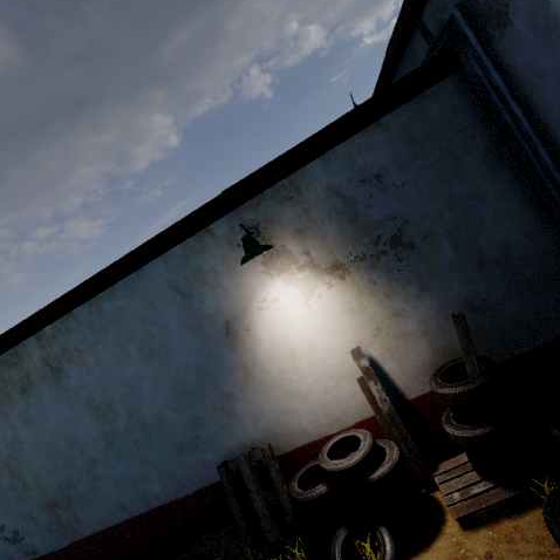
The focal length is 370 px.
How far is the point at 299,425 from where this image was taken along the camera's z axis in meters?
5.19

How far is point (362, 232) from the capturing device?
470 cm

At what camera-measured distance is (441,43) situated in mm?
4090

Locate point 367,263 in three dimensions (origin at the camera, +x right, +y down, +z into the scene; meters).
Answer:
(1.05, -0.23, 4.75)

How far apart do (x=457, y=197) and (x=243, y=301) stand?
288 cm

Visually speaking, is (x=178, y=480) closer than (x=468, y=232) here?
No

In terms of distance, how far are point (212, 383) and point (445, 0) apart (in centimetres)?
522

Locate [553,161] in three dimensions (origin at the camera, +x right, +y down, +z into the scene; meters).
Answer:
(2.50, -1.11, 3.66)

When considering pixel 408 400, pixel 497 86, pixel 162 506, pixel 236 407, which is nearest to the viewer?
pixel 497 86

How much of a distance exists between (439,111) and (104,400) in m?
5.93

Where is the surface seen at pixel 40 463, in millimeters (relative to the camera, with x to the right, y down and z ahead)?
(-3847, 2923, 5858)

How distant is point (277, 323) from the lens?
5.01 meters

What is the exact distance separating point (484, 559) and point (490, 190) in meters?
3.60

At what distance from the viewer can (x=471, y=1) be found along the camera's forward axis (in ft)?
11.4

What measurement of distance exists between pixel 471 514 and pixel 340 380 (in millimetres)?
1782

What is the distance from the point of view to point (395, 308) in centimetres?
479

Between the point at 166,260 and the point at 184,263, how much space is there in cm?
26

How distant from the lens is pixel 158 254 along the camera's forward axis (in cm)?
502

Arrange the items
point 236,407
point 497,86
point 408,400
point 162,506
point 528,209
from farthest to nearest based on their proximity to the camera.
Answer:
point 162,506, point 236,407, point 408,400, point 528,209, point 497,86

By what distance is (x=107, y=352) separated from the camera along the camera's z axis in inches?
213

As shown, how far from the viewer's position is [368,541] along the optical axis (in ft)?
13.2

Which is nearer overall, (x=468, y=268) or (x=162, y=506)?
(x=468, y=268)

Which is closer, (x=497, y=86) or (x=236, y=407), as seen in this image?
(x=497, y=86)
